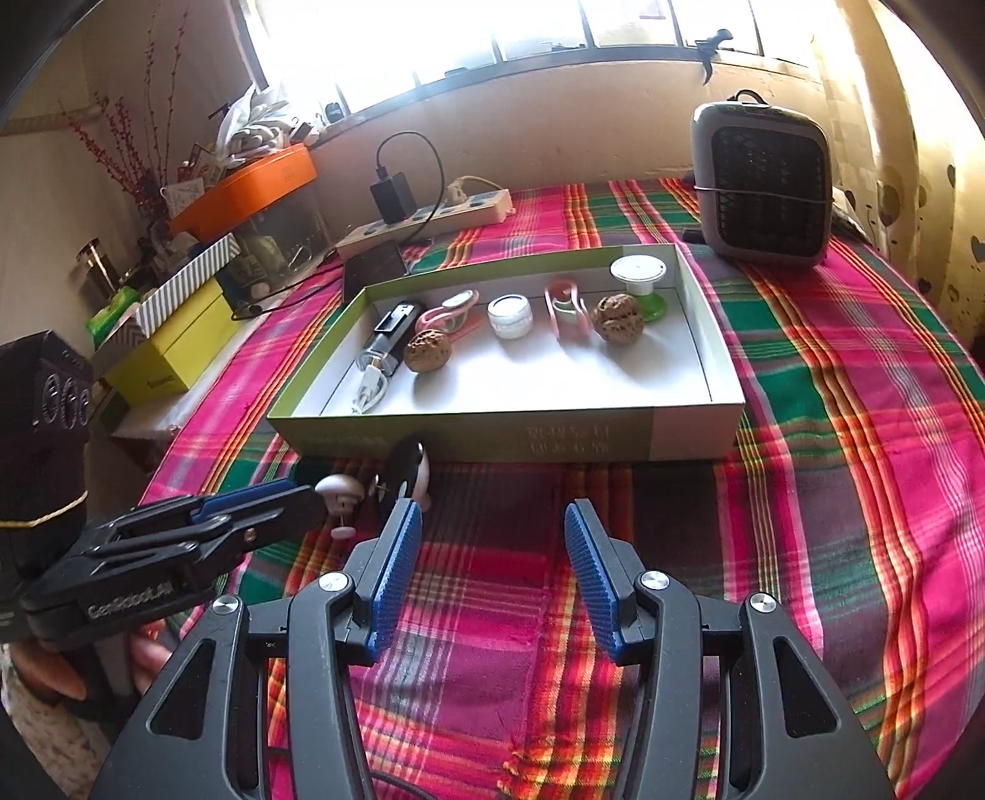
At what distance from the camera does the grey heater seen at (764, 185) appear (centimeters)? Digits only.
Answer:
18.2
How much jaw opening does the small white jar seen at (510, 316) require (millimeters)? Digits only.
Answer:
27
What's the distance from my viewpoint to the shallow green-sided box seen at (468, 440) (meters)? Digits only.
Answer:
0.166
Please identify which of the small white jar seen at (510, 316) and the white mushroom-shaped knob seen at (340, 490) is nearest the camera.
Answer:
white mushroom-shaped knob
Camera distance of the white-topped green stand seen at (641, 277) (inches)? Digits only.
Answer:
7.7
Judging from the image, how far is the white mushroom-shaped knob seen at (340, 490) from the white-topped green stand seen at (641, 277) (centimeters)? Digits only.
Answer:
19.5
